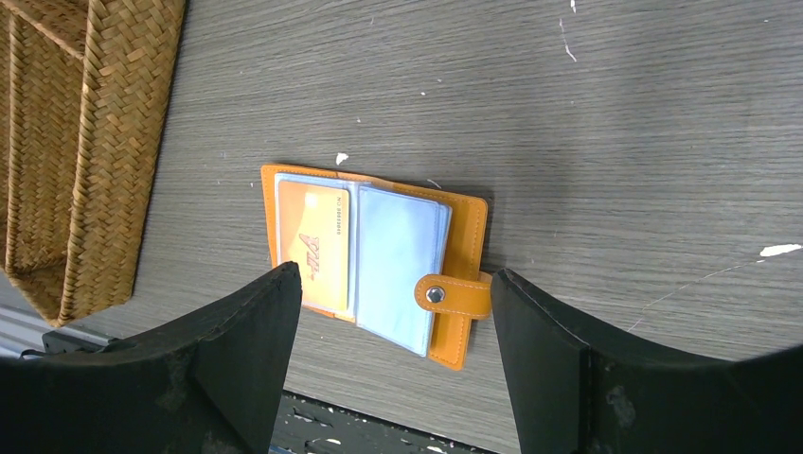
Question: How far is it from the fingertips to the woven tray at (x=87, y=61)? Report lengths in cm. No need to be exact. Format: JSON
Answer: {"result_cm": 25}

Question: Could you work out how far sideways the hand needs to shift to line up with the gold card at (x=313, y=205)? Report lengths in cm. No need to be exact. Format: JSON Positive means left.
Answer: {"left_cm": 6}

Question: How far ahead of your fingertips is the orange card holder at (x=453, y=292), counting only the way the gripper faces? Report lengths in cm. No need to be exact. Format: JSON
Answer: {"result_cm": 3}

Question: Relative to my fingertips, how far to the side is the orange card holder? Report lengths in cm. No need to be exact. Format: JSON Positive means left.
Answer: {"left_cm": -3}

